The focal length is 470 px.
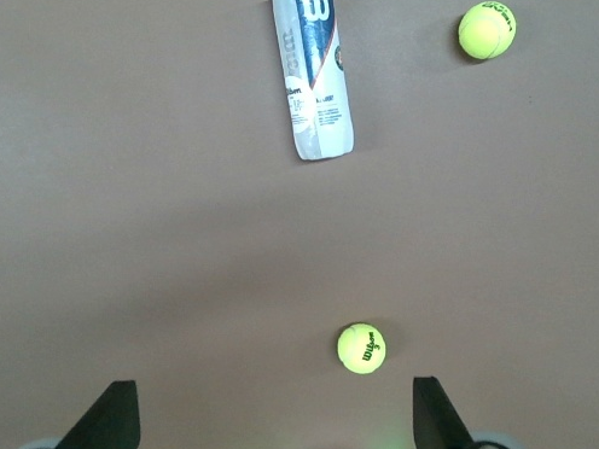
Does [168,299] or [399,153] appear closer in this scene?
[399,153]

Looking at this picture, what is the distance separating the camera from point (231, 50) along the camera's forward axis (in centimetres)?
61.1

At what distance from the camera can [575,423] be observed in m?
0.740

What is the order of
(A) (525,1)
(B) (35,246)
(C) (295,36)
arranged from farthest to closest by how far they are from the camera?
(B) (35,246)
(A) (525,1)
(C) (295,36)

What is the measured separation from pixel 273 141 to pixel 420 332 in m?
0.358

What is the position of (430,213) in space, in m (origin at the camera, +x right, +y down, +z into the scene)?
(0.186, -0.016, 0.661)

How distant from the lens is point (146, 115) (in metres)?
0.631

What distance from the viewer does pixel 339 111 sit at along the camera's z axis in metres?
0.564

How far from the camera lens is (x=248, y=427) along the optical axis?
0.743 metres

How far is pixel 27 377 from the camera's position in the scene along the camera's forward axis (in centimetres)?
72.3

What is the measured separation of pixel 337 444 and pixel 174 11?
2.243ft

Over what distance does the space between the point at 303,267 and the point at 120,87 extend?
352mm

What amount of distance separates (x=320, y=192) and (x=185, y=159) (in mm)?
192

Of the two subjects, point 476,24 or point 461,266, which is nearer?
point 476,24

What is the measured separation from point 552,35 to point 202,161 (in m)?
0.497

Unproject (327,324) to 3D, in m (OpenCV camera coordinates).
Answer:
(0.043, 0.149, 0.701)

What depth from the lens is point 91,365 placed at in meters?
0.718

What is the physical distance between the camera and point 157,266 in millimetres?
681

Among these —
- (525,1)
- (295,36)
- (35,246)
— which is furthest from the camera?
(35,246)

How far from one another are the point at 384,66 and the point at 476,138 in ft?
0.525

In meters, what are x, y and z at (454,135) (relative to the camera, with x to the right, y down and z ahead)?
(0.213, -0.122, 0.635)

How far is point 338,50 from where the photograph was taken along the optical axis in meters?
0.561
